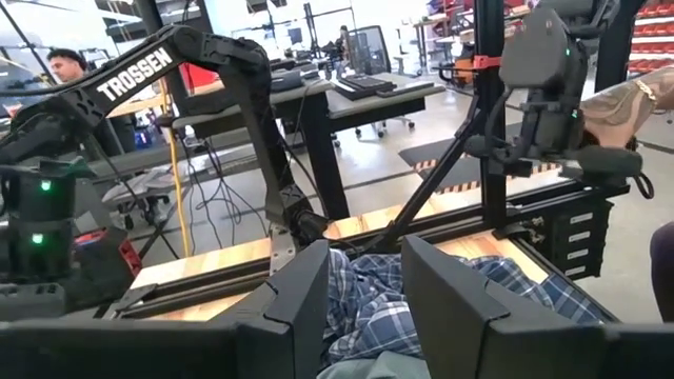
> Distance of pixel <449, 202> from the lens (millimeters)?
768 mm
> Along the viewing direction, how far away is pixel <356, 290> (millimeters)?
423 mm
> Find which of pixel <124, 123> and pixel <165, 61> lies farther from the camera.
pixel <124, 123>
